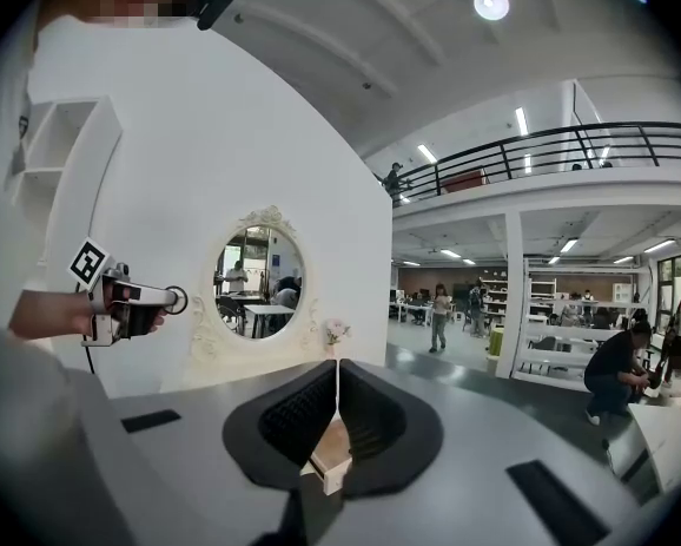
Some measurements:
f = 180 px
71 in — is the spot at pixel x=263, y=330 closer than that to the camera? Yes
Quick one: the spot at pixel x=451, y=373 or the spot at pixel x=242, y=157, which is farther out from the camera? The spot at pixel x=451, y=373
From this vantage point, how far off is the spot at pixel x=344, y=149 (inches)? About 45.4 in
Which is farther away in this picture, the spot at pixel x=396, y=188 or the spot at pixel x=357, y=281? The spot at pixel x=396, y=188
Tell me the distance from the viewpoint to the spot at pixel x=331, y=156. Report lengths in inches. About 42.2 in
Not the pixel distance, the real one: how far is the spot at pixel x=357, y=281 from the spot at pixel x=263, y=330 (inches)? About 26.2 in
